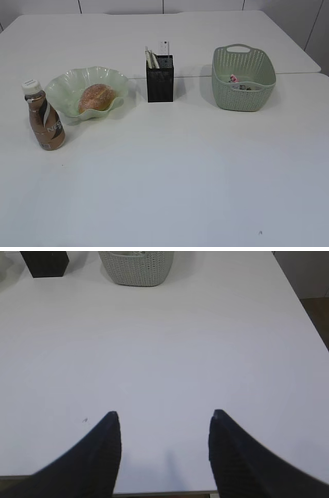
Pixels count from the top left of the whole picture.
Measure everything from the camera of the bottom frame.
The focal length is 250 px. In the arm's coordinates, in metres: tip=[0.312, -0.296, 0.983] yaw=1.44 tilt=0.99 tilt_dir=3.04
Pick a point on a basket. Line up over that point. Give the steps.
Basket: at (136, 266)
Spot straight below the gripper: (168, 482)
Gap right in the image ≈ -0.054 m
Gap up in the image ≈ 0.391 m
Image right, in the arm's axes = (cos(yaw), sin(yaw)) = (cos(1.44), sin(1.44)) = (0.130, 0.991)
Image up, in the arm's axes = (-sin(yaw), cos(yaw)) = (-0.991, 0.130)
Move = gap right × image right + gap up × image up = -0.054 × (0.130, 0.991) + 0.391 × (-0.991, 0.130) = (-0.395, -0.003) m
Goal = tip + move = (0.312, -0.296) + (-0.395, -0.003) = (-0.083, -0.299) m
Distance to move = √((-0.395)² + (-0.003)²) = 0.395 m
Lined up before moving (within 0.02 m)? 0.395 ≥ 0.02, so no
